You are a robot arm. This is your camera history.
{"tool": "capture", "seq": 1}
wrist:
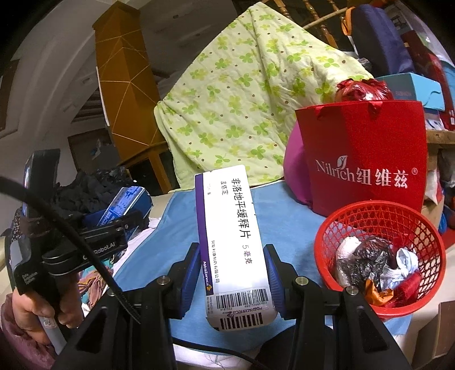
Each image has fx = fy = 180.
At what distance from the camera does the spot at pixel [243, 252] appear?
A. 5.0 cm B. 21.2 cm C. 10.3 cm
C.
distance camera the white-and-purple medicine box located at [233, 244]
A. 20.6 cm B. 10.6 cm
B.
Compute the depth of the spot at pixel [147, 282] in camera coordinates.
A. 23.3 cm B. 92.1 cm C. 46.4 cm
C.
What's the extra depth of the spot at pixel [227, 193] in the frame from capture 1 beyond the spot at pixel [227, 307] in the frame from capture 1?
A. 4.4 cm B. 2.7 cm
A.
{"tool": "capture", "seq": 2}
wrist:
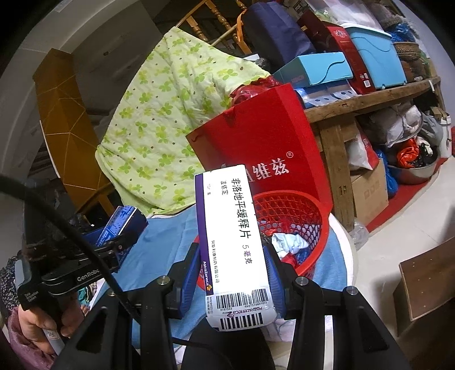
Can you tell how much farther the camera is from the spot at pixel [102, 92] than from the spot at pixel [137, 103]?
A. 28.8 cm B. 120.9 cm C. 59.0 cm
B.
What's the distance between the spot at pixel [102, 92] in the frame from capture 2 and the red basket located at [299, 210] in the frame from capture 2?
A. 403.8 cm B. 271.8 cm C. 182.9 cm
A.
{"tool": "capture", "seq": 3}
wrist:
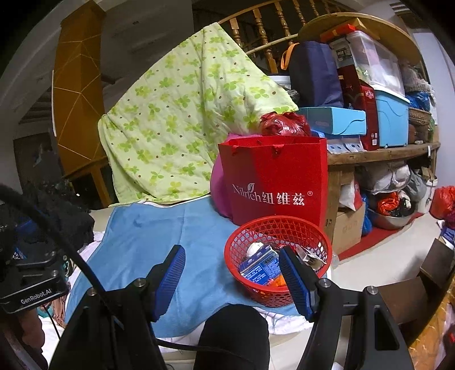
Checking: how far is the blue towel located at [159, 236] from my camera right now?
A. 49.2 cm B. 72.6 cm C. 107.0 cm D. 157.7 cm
B.
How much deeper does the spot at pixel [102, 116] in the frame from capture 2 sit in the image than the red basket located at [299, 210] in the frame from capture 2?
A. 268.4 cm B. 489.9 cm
A.
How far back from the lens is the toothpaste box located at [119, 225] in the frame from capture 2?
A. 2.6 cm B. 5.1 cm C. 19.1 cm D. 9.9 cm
C.
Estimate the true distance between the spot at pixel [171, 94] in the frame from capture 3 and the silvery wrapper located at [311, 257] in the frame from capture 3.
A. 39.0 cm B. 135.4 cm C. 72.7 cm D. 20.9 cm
B.
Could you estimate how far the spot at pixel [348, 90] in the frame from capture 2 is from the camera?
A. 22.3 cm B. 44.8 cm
B.
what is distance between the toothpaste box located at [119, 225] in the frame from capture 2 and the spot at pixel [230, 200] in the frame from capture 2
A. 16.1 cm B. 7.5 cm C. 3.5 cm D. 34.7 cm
A.
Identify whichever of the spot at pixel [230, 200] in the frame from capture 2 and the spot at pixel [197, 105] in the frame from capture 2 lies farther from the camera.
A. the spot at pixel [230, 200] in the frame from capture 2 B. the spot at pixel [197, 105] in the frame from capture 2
B.
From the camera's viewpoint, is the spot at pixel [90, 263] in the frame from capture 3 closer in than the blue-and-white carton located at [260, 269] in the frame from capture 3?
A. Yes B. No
B.
